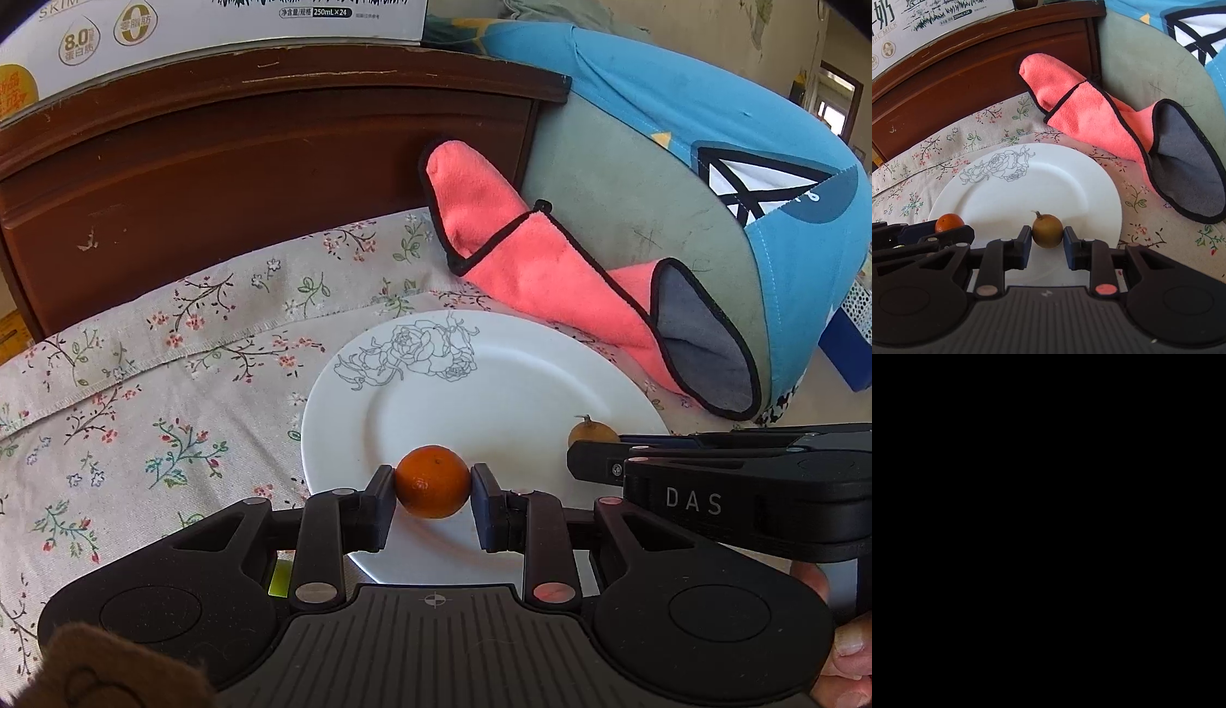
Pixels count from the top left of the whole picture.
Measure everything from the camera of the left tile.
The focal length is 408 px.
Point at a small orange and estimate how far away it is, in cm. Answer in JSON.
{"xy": [431, 481], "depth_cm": 14.0}
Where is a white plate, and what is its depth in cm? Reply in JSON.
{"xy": [491, 391], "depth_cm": 23.4}
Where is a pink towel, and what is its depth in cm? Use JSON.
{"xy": [523, 262], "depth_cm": 31.4}
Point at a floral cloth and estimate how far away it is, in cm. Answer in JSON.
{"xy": [136, 391], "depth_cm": 19.8}
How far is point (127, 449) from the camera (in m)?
0.170
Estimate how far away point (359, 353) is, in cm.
22.8
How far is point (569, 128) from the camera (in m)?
0.314
